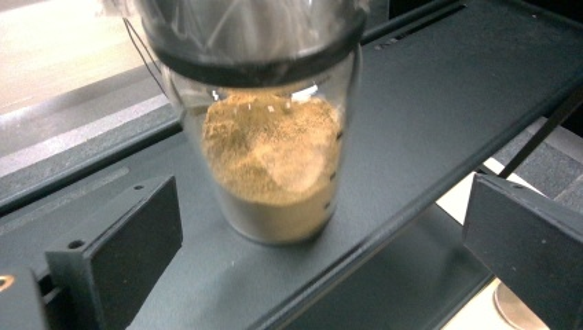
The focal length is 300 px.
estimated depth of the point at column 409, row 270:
44 cm
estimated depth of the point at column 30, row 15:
135 cm
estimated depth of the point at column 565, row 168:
132 cm
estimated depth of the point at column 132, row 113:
163 cm
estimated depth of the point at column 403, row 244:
47 cm
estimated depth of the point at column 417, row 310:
41 cm
